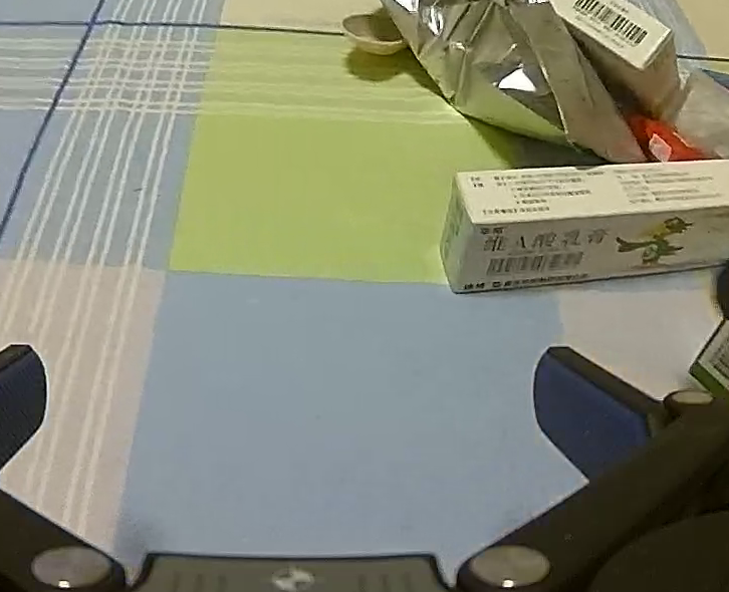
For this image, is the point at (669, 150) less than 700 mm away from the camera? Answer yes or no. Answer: Yes.
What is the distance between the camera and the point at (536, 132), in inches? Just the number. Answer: 13.2
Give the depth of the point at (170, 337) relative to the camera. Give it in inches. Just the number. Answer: 10.6
